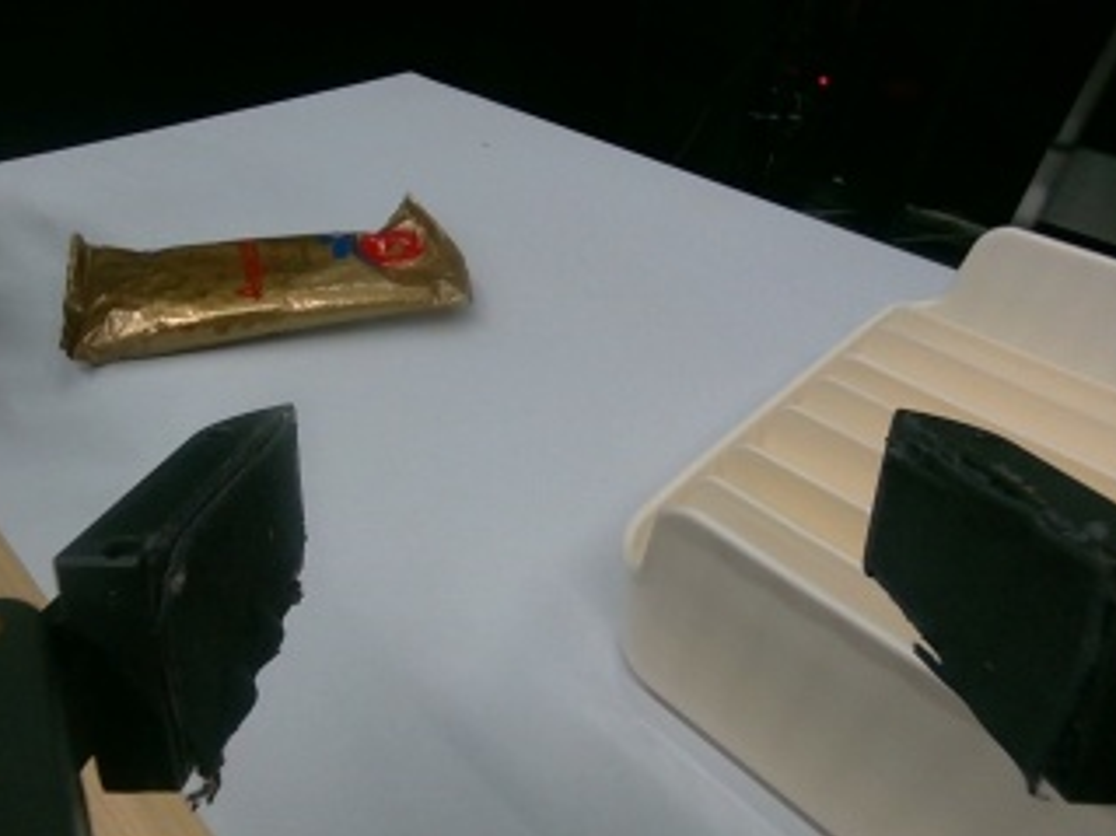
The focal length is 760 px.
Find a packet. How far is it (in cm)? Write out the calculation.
Pixel: (267, 274)
Opposite edges: (63, 303), (463, 260)
Apparent size = sqrt((463 - 63)**2 + (303 - 260)**2) = 402 px
True size ~ 19.4 cm
Distance = focal length * true size / apparent size = 760 * 19.4 / 402 = 36.7 cm
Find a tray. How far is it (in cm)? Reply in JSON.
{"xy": [851, 508], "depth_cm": 22.4}
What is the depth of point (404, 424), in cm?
33.4
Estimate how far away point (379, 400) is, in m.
0.346
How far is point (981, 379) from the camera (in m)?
0.281
